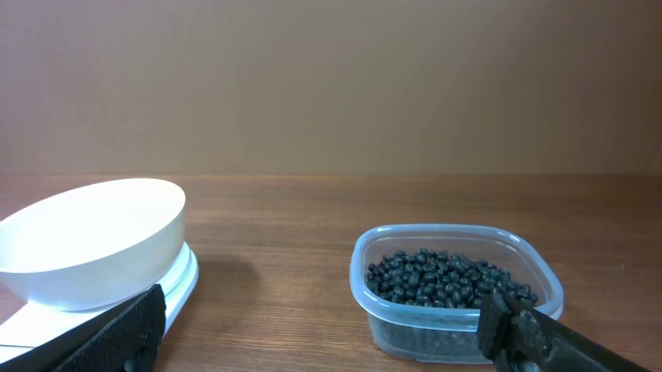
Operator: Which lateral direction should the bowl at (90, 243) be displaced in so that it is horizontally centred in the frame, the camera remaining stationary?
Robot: right
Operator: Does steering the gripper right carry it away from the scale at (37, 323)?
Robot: yes
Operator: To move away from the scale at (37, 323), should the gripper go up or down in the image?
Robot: up
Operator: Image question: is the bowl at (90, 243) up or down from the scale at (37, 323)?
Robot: up
